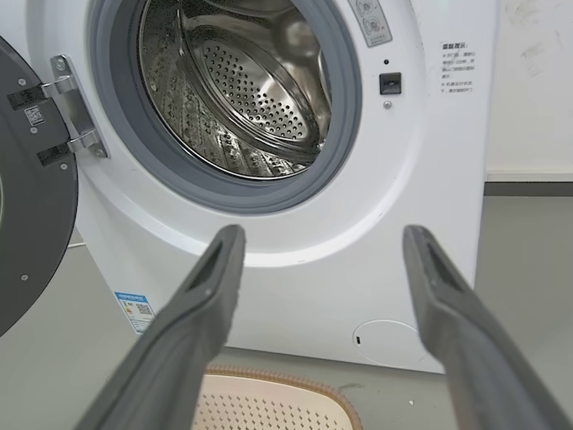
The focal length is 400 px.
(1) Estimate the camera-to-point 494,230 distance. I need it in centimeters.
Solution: Its depth is about 92.7 cm.
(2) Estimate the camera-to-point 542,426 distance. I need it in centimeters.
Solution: Its depth is about 5.9 cm.
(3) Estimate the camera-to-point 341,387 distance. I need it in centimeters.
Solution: Its depth is about 66.5 cm.
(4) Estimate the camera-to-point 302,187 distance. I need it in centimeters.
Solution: Its depth is about 52.0 cm.
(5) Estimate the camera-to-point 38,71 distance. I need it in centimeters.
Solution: Its depth is about 53.1 cm.
